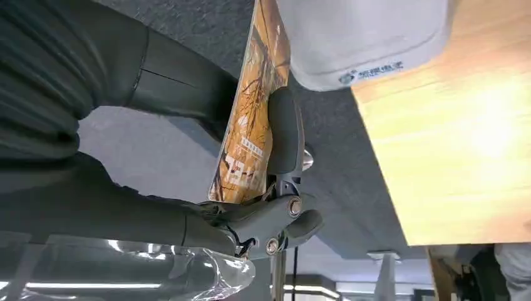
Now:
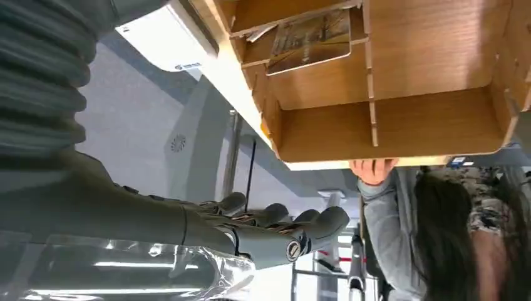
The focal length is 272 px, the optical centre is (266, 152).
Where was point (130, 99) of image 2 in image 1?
[170, 160]
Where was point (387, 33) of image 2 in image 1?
out of view
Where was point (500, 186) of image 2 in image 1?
out of view
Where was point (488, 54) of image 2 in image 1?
out of view
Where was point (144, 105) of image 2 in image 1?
[183, 165]
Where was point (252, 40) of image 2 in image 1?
out of view
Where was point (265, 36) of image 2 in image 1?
out of view
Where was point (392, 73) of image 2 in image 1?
out of view
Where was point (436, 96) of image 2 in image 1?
out of view
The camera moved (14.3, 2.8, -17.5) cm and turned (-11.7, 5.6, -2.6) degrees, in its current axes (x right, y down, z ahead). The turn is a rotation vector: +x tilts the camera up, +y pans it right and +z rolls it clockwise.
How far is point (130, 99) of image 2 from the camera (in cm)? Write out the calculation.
Match in image 1: (170, 160)
Lens distortion: small
Without the rotation = (170, 160) rotated by (11.7, -5.6, 2.6) degrees = (138, 98)
Parallax in x = 138 - 130 = 8 px, too small to triangulate
Depth by eye: about 193.4 cm
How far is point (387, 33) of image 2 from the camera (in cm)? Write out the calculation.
Match in image 1: out of view, so can't triangulate
Depth by eye: about 21.8 cm
